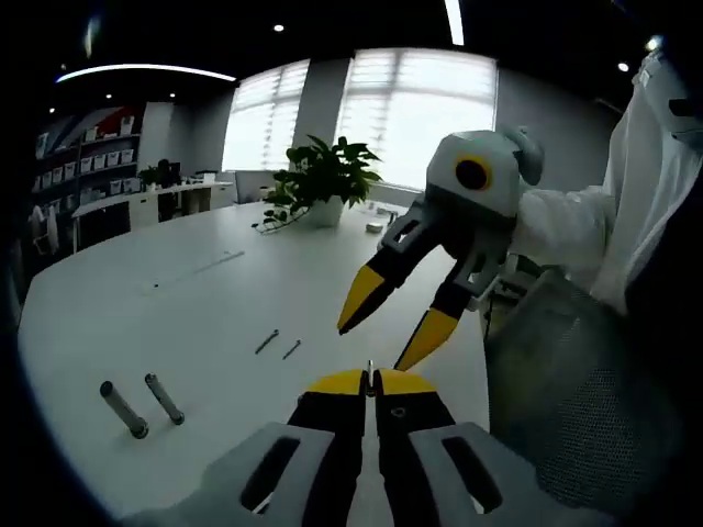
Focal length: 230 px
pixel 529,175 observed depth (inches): 5
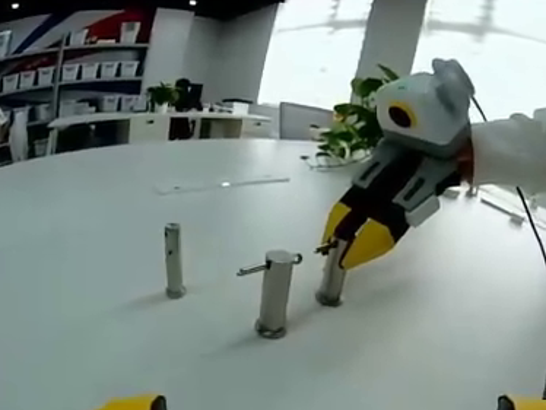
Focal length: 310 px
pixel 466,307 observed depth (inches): 11
